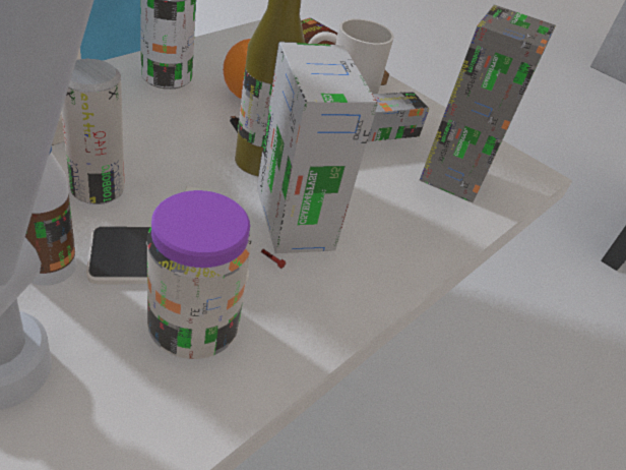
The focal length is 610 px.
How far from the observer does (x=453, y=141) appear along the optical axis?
682mm

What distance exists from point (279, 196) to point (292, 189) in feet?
0.096

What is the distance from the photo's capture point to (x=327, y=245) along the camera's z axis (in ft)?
1.985

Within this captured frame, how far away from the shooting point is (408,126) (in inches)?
30.74

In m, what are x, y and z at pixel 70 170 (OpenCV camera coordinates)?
(-0.232, -0.062, 0.577)

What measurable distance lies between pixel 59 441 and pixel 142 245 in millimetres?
194

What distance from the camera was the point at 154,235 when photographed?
1.376ft

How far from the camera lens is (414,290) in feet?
1.947

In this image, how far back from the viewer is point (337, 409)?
3.939ft

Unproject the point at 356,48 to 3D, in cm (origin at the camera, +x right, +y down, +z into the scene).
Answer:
(5.3, -22.9, 75.3)

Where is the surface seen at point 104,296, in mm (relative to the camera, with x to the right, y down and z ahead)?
(-179, 53, 519)

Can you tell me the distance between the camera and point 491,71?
0.621 metres

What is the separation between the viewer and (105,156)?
1.844ft

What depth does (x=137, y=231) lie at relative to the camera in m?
0.572
